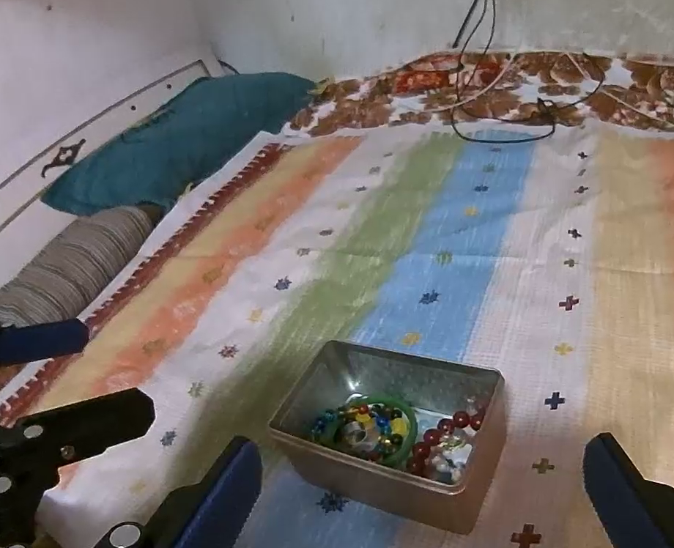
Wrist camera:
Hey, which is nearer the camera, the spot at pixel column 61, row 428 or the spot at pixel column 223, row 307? the spot at pixel column 61, row 428
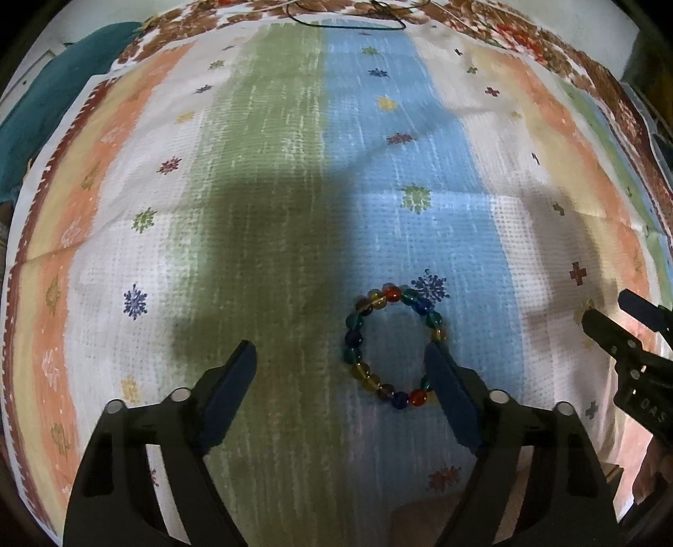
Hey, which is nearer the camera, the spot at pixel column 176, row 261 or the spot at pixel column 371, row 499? the spot at pixel column 371, row 499
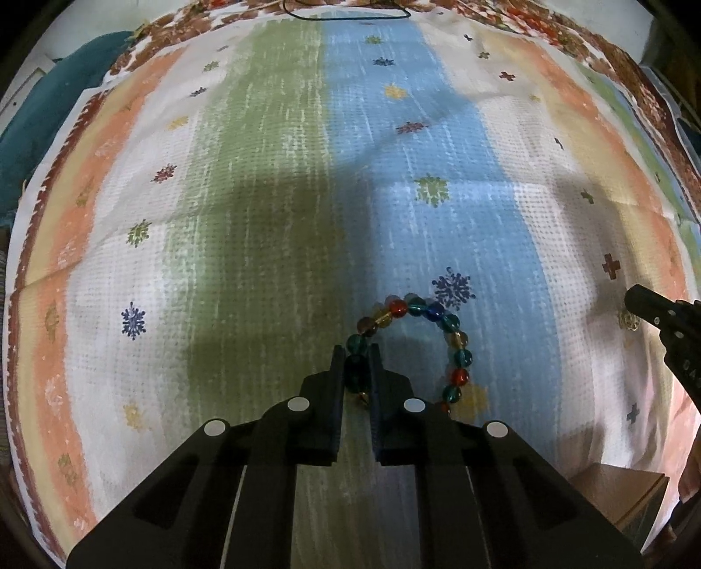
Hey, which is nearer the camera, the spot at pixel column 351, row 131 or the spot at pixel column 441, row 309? the spot at pixel column 441, row 309
